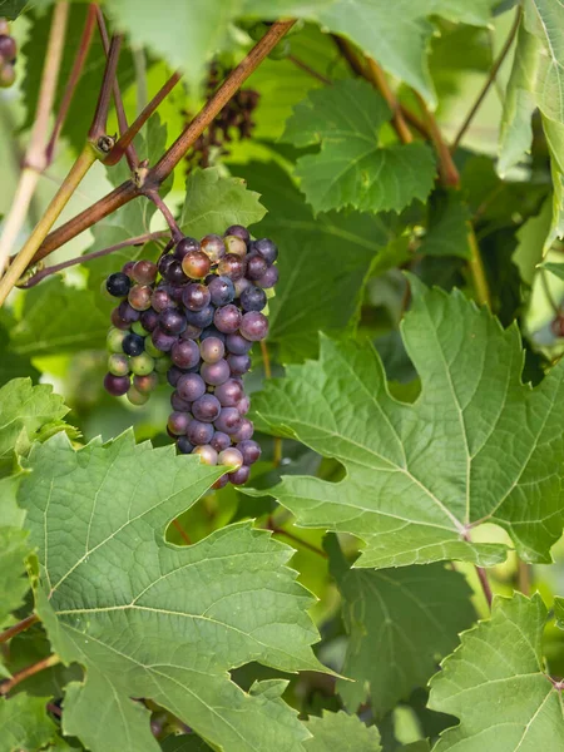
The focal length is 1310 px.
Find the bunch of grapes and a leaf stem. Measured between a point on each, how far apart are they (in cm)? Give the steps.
Bunch of grapes: at (194, 340), depth: about 64.6 cm
Leaf stem: at (488, 80), depth: about 84.2 cm
Gap in the image plane: about 24.5 cm
Depth gap = 84.2 - 64.6 = 19.6 cm
Distance = sqrt(gap in the image plane^2 + depth gap^2) = sqrt(24.5^2 + 19.6^2) = 31.4 cm
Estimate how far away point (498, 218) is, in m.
0.903
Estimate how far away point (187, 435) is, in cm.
65.5
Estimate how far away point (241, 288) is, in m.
0.643
